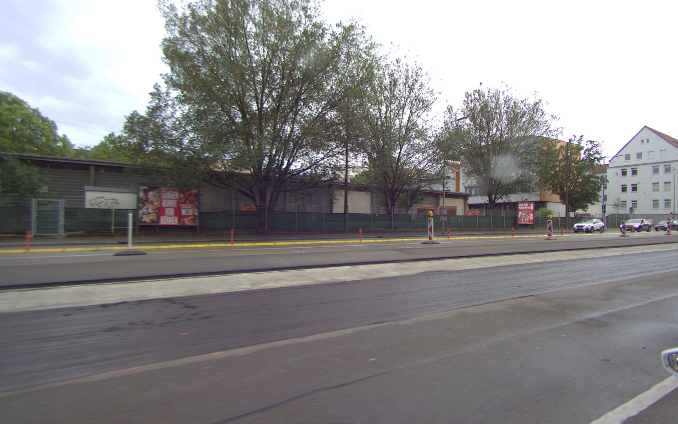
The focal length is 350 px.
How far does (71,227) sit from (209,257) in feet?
55.4

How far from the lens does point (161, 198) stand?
23.3 metres

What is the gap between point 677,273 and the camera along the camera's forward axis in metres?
9.33

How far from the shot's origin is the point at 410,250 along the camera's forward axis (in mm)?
12655

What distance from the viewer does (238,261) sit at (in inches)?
365

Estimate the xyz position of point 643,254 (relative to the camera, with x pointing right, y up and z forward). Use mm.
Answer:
(12221, -1548, 14071)

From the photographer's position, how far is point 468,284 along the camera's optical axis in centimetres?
752

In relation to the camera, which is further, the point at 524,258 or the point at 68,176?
the point at 68,176

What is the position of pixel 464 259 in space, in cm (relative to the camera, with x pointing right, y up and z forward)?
(408, -143, 1159)

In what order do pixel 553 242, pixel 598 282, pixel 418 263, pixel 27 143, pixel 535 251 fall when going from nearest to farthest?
pixel 598 282 → pixel 418 263 → pixel 535 251 → pixel 553 242 → pixel 27 143

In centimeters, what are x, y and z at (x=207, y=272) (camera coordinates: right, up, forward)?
(-314, -131, 812)

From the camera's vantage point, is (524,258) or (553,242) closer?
(524,258)

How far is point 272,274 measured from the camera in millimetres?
8385

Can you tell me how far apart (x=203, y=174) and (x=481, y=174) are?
3064cm

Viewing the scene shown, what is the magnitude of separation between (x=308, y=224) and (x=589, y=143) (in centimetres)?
4571

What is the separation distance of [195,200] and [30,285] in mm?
18353

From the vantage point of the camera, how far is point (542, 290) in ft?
23.0

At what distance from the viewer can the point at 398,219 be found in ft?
112

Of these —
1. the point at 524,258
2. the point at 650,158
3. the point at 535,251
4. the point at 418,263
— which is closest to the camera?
the point at 418,263

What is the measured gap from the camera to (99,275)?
24.1 ft

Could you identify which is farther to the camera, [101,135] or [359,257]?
[101,135]

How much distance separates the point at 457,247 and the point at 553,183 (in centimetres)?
5079

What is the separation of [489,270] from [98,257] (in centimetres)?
1085
